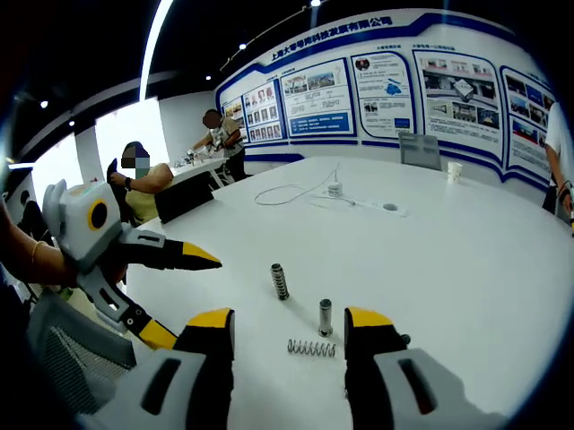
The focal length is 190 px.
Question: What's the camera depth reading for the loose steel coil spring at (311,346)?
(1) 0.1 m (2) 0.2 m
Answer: (2)

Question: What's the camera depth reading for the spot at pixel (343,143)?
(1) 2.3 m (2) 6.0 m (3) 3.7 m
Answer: (1)

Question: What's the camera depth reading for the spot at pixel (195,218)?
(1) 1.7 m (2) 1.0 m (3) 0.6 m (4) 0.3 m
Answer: (3)

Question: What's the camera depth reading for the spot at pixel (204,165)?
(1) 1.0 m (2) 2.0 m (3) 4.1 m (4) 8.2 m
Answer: (2)

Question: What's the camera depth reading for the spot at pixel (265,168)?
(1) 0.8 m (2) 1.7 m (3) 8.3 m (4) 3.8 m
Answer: (4)

